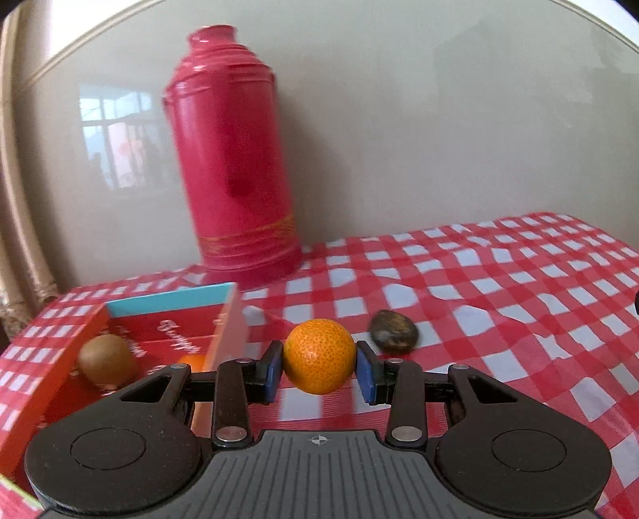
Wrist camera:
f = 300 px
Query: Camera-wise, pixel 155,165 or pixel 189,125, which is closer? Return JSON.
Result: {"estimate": "pixel 189,125"}
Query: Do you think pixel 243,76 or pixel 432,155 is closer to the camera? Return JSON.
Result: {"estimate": "pixel 243,76"}
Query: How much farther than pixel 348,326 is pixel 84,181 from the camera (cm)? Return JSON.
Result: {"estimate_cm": 15.9}
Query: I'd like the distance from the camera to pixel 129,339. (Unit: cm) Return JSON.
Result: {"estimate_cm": 29.0}
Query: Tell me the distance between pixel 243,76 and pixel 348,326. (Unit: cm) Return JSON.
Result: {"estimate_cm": 30.0}
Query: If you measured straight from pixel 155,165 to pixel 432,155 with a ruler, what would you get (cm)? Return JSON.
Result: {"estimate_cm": 48.1}
